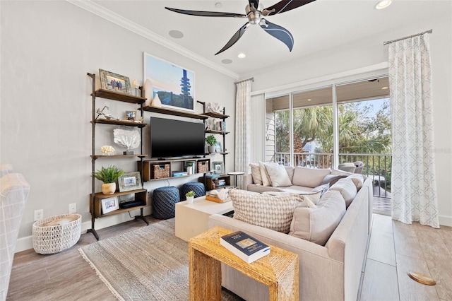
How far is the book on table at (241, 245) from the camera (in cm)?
100.6
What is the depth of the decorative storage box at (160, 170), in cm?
307.0
